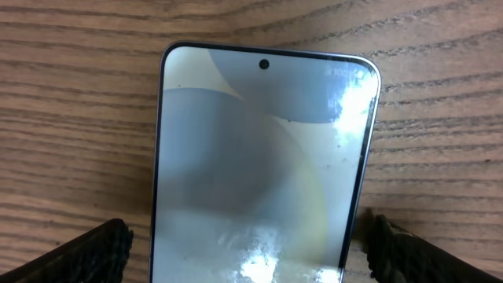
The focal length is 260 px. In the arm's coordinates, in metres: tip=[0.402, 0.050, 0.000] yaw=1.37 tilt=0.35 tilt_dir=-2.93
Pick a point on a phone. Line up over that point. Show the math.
Phone: pixel (260, 157)
Spot straight below the gripper: (250, 231)
Gap right in the image ~ 0.003 m
Gap up in the image ~ 0.028 m
Image right, in the arm's axes = (cos(yaw), sin(yaw)) = (cos(1.37), sin(1.37)) = (0.199, 0.980)
Image up, in the arm's axes = (-sin(yaw), cos(yaw)) = (-0.980, 0.199)
Move = gap right * image right + gap up * image up = 0.003 * (0.199, 0.980) + 0.028 * (-0.980, 0.199) = (-0.027, 0.009) m
New position = tip + move = (0.402, 0.050) + (-0.027, 0.009) = (0.375, 0.059) m
Length of the move = sqrt((-0.027)**2 + 0.009**2) = 0.028 m
Lined up before the move (within 0.02 m)? 0.028 >= 0.02, so no
